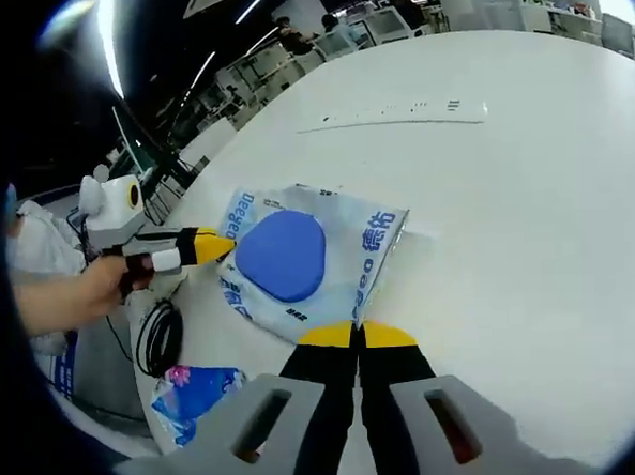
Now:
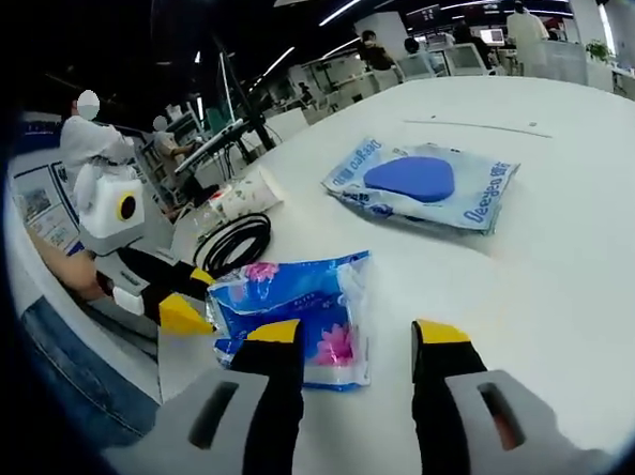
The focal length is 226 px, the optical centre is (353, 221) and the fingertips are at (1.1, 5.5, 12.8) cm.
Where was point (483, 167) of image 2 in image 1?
[359, 225]
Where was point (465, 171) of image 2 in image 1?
[337, 236]
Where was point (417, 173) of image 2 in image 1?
[281, 249]
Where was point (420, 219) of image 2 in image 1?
[282, 335]
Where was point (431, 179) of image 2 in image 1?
[295, 259]
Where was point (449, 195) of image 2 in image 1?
[316, 287]
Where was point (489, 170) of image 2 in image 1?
[362, 237]
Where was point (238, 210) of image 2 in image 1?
[154, 299]
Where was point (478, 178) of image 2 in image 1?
[350, 250]
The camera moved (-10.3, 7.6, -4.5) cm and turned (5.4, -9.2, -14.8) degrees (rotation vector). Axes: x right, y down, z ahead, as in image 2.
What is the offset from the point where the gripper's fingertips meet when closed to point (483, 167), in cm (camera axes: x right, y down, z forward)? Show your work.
In image 1: (359, 225)
Lens distortion: too large to triangulate
Estimated depth ≈ 19.0 cm
Right of the camera ≈ 12.6 cm
Down from the camera ≈ -5.3 cm
Offset = (right, down, depth) - fingertips = (12.6, -5.3, 19.0) - (1.1, 5.5, 12.8) = (11.5, -10.8, 6.2) cm
Is that point where the fingertips would close? no
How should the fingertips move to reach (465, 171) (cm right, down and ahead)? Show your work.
In image 1: (337, 236)
Lens distortion: too large to triangulate
Estimated depth ≈ 19.9 cm
Right of the camera ≈ 10.9 cm
Down from the camera ≈ -4.9 cm
Offset = (right, down, depth) - fingertips = (10.9, -4.9, 19.9) - (1.1, 5.5, 12.8) = (9.8, -10.4, 7.1) cm
Is that point where the fingertips would close? no
